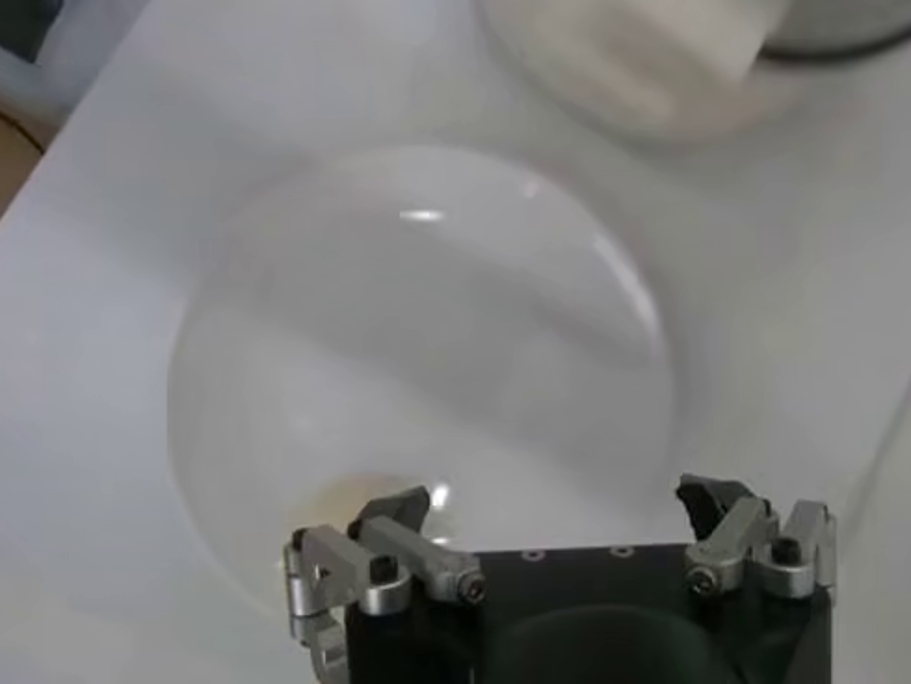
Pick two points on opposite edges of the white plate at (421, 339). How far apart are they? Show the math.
True span: about 31.7 cm
Edge pixels: (170, 412), (657, 314)
Span in pixels = sqrt((657 - 170)^2 + (412 - 314)^2) = 497 px
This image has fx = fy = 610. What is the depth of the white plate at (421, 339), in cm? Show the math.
Distance = focal length * true span / span in pixels = 610 * 31.7 / 497 = 38.9 cm
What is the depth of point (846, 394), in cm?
48.3
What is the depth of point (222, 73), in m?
0.38
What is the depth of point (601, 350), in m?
0.42
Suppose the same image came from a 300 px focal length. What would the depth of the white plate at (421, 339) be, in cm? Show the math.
Distance = focal length * true span / span in pixels = 300 * 31.7 / 497 = 19.1 cm
